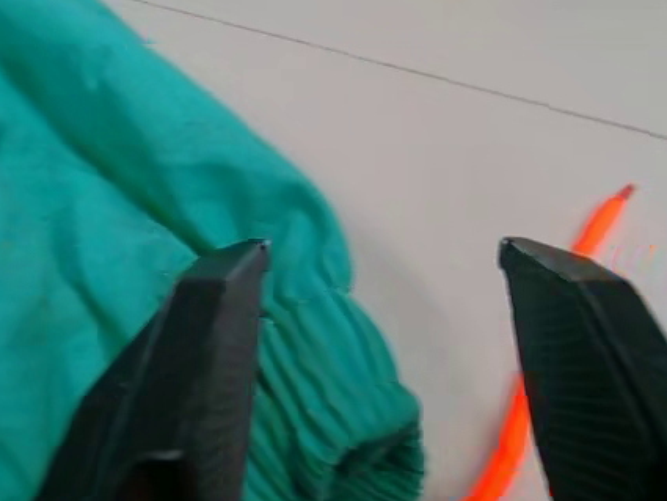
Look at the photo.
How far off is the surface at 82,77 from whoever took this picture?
0.148 meters

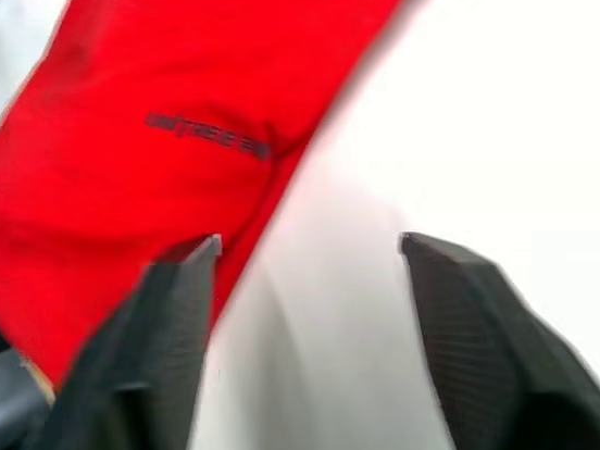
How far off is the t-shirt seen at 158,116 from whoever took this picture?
0.193 meters

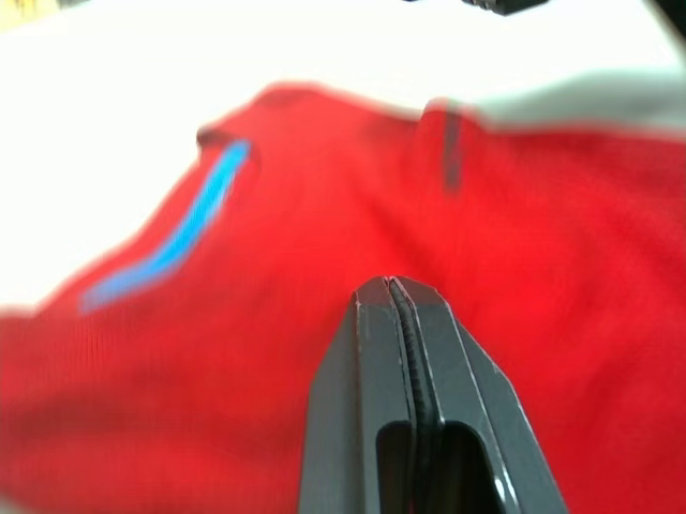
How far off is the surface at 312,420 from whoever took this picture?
0.058 meters

